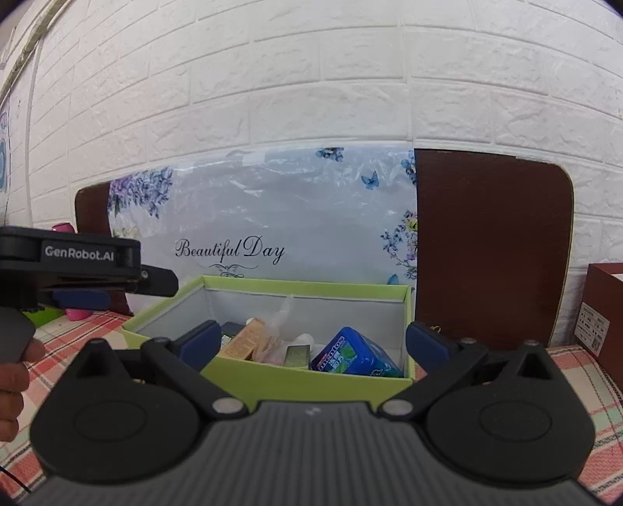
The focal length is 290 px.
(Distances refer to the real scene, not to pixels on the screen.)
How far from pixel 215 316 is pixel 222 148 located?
9.26 inches

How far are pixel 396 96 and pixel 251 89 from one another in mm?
185

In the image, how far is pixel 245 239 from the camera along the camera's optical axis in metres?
0.36

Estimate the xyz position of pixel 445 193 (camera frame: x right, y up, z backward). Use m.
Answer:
(0.143, 0.065, -0.285)

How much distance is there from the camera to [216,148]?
36.3 cm

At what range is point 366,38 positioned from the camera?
27.7 cm

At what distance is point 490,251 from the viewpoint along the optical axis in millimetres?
284

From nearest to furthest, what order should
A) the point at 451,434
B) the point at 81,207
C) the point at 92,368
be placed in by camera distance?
the point at 451,434
the point at 92,368
the point at 81,207

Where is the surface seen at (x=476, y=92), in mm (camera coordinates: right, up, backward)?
(194, 190, -263)

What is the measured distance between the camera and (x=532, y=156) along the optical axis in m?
0.26

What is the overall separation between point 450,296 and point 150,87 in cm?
54.2

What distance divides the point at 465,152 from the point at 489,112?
0.231 feet

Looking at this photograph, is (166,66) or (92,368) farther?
(166,66)

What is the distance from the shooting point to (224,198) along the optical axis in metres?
0.35

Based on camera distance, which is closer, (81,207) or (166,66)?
(166,66)

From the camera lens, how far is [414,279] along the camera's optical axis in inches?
12.43

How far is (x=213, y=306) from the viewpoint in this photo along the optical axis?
391 mm

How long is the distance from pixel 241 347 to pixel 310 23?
15.66 inches

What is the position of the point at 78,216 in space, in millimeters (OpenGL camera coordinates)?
(-501, 79, -463)

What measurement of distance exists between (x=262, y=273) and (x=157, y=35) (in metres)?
0.45

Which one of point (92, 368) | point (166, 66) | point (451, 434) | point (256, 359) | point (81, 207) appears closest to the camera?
point (451, 434)

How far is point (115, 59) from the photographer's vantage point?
0.36 m

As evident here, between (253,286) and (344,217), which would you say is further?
(253,286)
